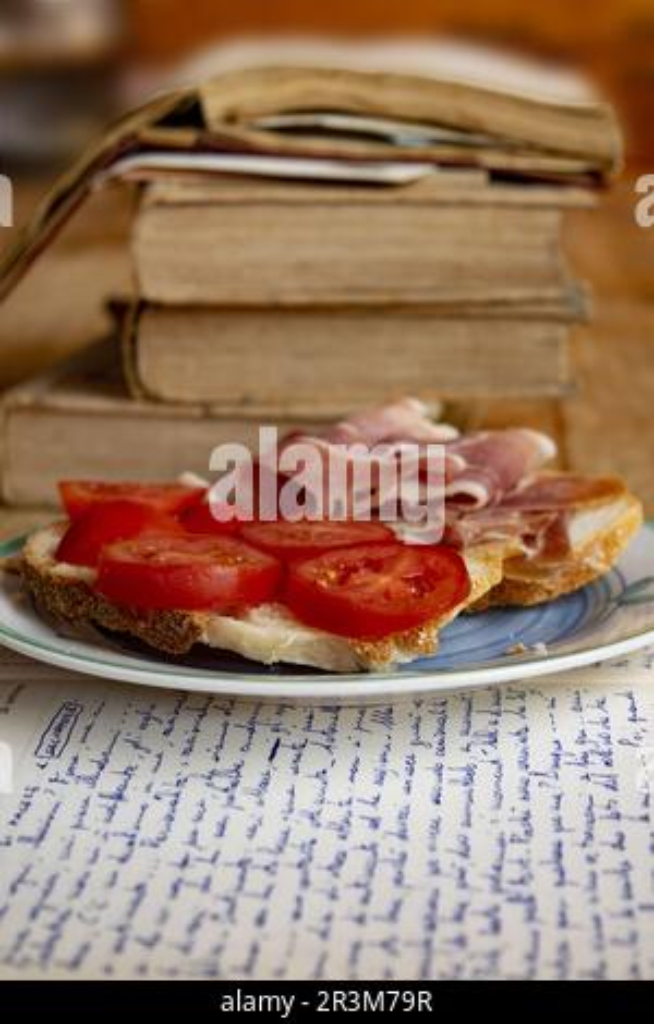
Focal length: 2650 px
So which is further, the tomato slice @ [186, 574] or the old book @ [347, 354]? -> old book
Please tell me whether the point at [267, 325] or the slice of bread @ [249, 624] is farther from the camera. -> point at [267, 325]
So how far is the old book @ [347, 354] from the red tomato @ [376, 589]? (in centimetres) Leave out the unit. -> 35.0
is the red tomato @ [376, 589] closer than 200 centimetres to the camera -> Yes.
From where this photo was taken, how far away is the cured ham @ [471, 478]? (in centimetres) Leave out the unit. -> 90.5
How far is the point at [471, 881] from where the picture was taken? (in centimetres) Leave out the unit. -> 72.2
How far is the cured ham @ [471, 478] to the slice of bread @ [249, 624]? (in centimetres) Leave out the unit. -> 12.7
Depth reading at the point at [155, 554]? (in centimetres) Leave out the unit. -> 82.9
